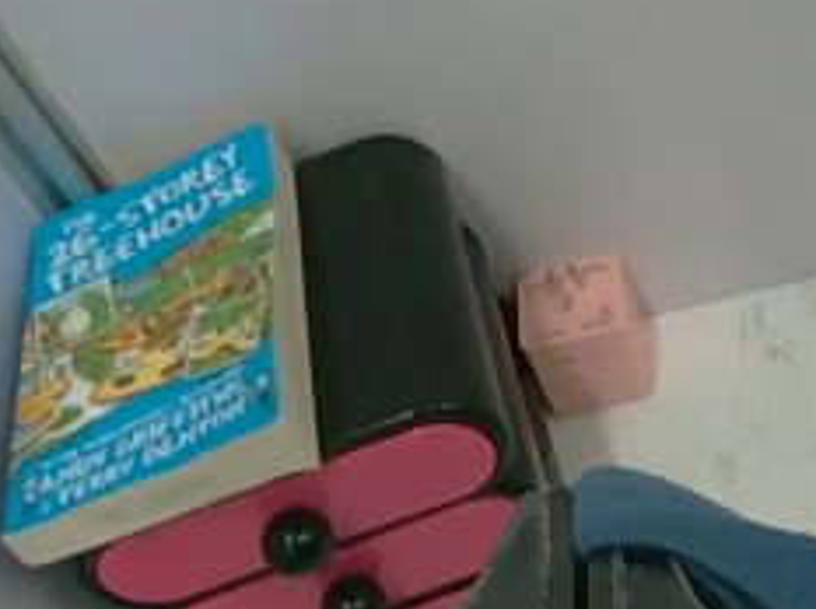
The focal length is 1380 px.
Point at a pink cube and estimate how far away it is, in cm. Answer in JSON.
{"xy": [586, 330], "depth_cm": 73.6}
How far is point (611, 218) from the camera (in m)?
0.754
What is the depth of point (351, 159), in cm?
68.6
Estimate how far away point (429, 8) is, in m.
0.644
